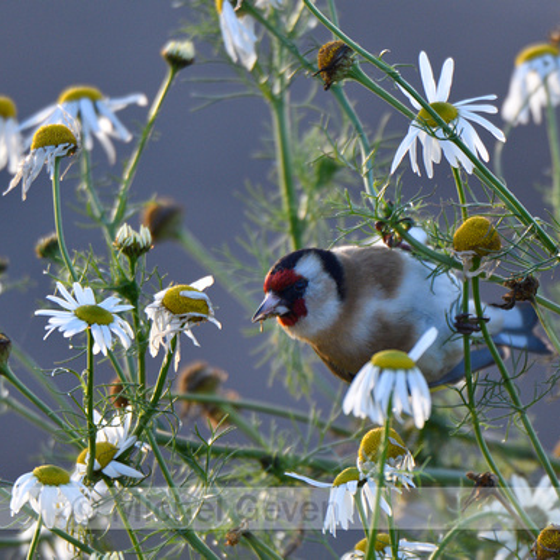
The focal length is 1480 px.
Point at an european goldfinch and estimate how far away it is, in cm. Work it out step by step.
Location: (379, 310)
Endpoints: (264, 287), (547, 348)
Apparent span = sqrt((547 - 264)^2 + (348 - 287)^2) = 289 px
Actual span ≈ 10.9 cm
Distance from the camera = focal length * actual span / apparent span = 1480 * 10.9 / 289 = 55.8 cm
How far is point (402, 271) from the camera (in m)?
0.574
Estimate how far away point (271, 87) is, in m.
0.544
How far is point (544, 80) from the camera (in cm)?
56.6
